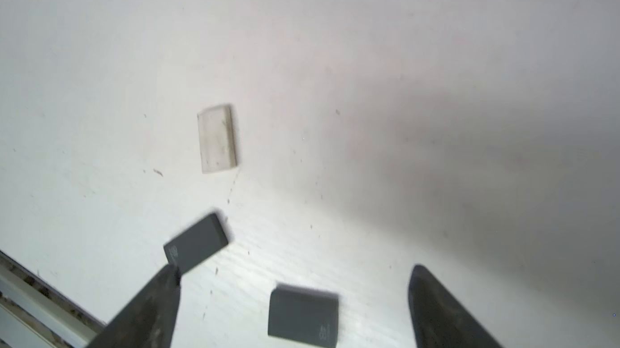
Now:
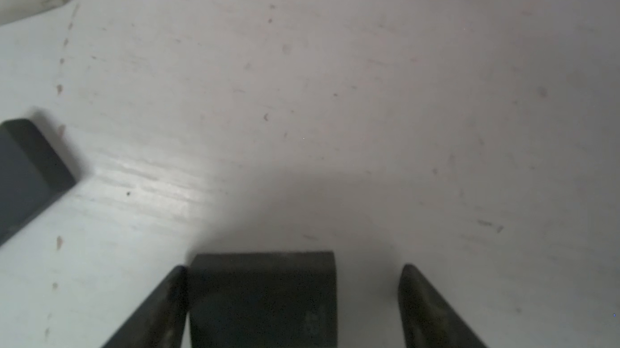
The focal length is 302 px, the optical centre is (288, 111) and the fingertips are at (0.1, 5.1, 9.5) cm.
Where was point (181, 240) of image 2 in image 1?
[268, 281]
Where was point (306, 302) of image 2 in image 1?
[321, 320]
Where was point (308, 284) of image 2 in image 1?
[323, 308]
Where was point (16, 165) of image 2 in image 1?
[209, 232]
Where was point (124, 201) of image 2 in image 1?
[246, 256]
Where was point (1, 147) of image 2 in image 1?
[206, 224]
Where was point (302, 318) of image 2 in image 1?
[318, 328]
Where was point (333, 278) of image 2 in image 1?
[336, 308]
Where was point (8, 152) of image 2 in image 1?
[208, 226]
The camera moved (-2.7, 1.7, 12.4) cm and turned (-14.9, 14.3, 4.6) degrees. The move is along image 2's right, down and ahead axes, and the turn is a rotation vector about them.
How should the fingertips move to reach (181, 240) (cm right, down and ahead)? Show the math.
Match in image 1: (268, 281)
Lens distortion: small, but non-square pixels can throw off triangulation
Estimated depth ≈ 9.8 cm
Right of the camera ≈ -3.5 cm
Down from the camera ≈ 3.9 cm
Offset = (right, down, depth) − fingertips = (-3.5, 3.9, 9.8) − (0.1, 5.1, 9.5) = (-3.6, -1.2, 0.3) cm
Between the fingers? maybe
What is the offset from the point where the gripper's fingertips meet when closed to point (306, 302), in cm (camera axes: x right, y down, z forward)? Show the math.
Match in image 1: (321, 320)
Lens distortion: small, but non-square pixels can throw off triangulation
Estimated depth ≈ 8.9 cm
Right of the camera ≈ 0.5 cm
Down from the camera ≈ 5.3 cm
Offset = (right, down, depth) − fingertips = (0.5, 5.3, 8.9) − (0.1, 5.1, 9.5) = (0.4, 0.2, -0.6) cm
Between the fingers? yes
